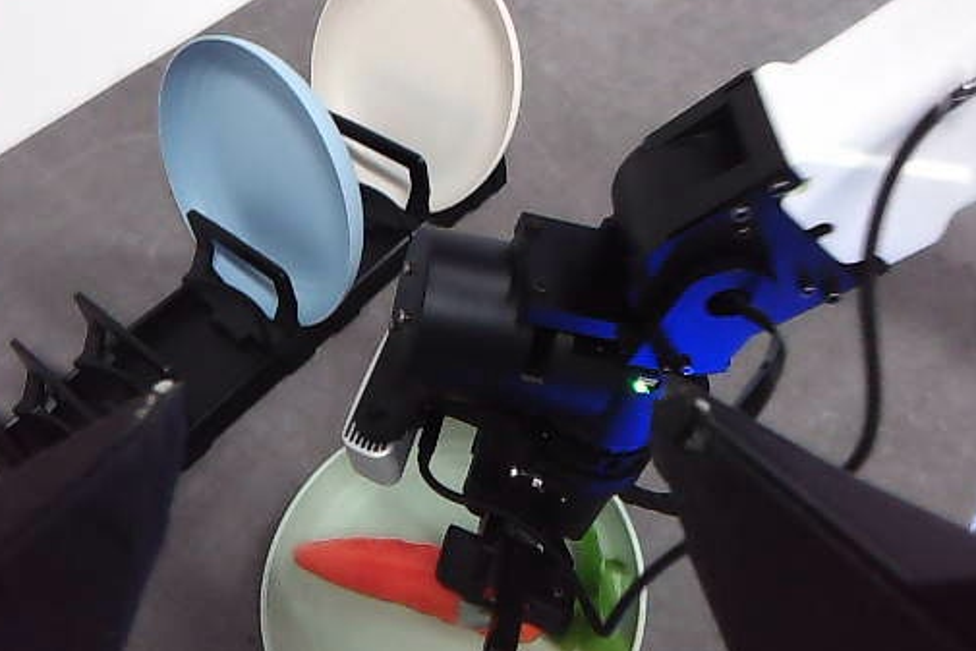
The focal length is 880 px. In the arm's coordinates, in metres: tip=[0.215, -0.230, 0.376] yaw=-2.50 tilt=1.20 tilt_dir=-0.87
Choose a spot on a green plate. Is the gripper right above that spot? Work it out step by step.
Green plate: at (331, 636)
Going straight down, the gripper lands: below the picture
Gap right in the picture ≈ -0.100 m
Gap up in the picture ≈ 0.123 m
Picture right, in the arm's axes = (cos(yaw), sin(yaw)) = (cos(-2.50), sin(-2.50)) = (-0.801, -0.598)
Picture up, in the arm's axes = (-sin(yaw), cos(yaw)) = (0.598, -0.801)
Move = gap right · picture right + gap up · picture up = -0.100 · (-0.801, -0.598) + 0.123 · (0.598, -0.801) = (0.154, -0.039) m
New position = tip + move = (0.215, -0.230) + (0.154, -0.039) = (0.369, -0.269) m
Distance to move = √(0.154² + (-0.039)²) = 0.159 m
Lined up (within 0.02 m)? 0.159 ≥ 0.02, so no
